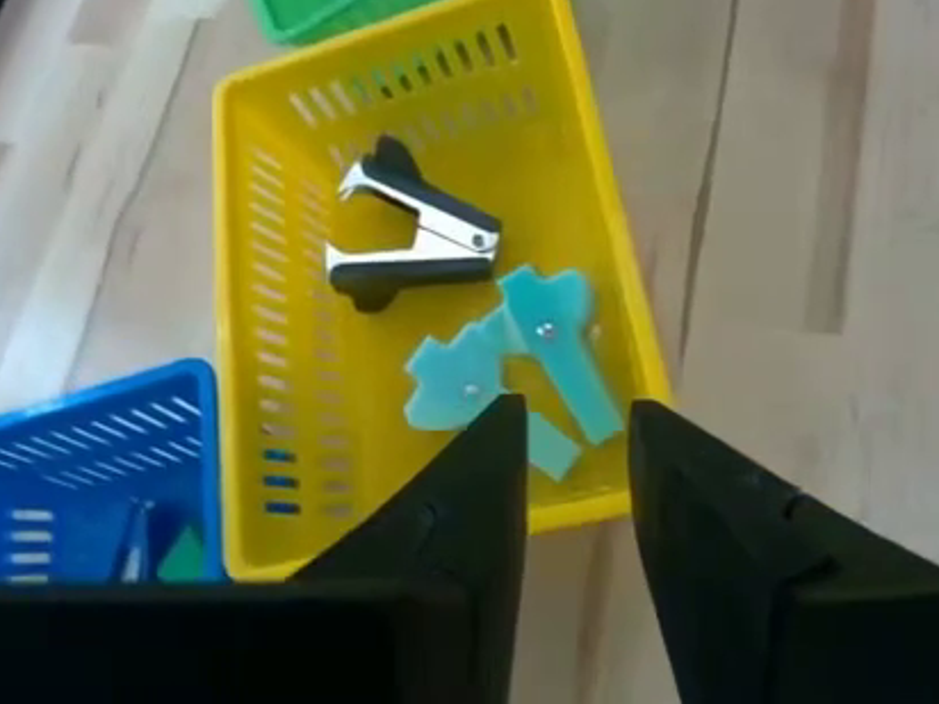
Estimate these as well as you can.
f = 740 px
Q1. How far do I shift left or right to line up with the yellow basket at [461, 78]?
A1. My estimate is 1.0 in left.

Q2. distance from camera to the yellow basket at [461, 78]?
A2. Around 9.2 in.

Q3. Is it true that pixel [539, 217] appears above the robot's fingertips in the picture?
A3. Yes.

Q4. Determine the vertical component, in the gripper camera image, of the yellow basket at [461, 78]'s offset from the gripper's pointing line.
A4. Roughly 1.6 in up.

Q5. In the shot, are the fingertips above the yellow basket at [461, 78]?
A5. No.

